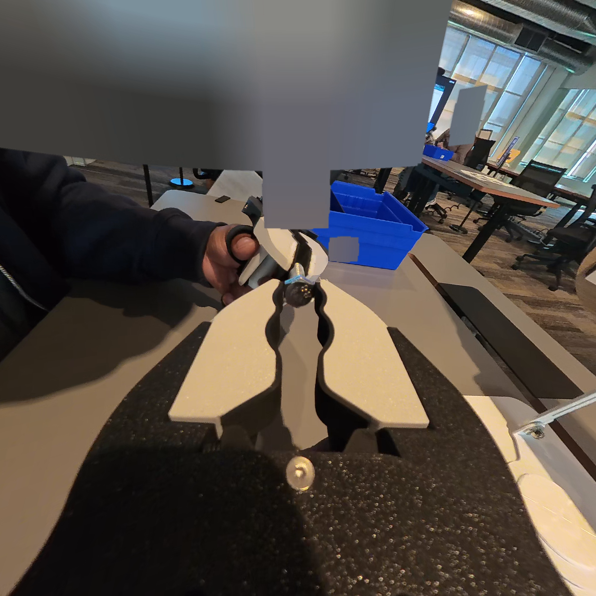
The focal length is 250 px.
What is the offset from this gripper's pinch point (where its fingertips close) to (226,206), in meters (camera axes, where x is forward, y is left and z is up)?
(0.453, 0.172, 0.210)

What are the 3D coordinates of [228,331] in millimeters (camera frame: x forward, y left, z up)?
(90, 25, -12)

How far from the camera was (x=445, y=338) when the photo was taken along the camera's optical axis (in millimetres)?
387

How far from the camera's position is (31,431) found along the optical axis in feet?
0.63

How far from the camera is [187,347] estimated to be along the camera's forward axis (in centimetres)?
8.3

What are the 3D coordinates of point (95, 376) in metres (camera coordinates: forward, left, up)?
(0.235, 0.190, -0.073)

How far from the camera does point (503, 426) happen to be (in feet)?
0.93

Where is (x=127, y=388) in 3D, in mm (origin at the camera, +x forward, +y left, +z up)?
(233, 159, -84)

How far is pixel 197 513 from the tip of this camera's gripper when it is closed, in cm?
11.2

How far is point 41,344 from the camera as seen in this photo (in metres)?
0.25

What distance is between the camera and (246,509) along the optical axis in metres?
0.04

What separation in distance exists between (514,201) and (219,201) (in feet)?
8.07

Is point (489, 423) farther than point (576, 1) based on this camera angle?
No

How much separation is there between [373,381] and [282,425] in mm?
192

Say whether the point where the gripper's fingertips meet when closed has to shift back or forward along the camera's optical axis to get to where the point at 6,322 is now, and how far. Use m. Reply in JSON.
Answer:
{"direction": "forward", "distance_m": 0.089}

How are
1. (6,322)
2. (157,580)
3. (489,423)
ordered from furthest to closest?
(489,423)
(6,322)
(157,580)

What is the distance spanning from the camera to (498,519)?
0.05m

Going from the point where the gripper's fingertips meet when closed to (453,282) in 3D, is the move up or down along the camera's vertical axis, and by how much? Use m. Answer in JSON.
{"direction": "up", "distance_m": 0.027}

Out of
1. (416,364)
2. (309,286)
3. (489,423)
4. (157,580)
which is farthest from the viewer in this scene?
(489,423)

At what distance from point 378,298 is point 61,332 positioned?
426mm

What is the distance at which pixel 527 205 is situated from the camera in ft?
7.02

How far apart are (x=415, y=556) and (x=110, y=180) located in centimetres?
318.1

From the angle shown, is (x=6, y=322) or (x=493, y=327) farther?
(x=493, y=327)

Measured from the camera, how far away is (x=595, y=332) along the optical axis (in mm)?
2092

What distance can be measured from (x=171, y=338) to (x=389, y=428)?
0.28m
